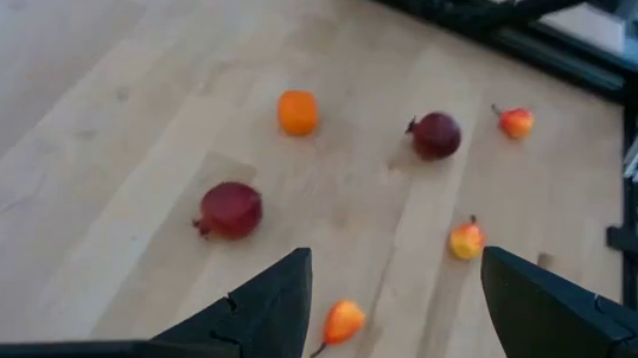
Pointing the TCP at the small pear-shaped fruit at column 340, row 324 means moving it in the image down.
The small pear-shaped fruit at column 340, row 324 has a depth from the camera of two hundred eighty-seven millimetres.
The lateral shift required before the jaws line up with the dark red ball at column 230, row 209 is one hundred ten millimetres to the left.
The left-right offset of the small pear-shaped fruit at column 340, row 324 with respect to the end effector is twenty-five millimetres to the left.
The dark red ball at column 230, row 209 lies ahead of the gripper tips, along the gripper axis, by one hundred seventy-five millimetres.
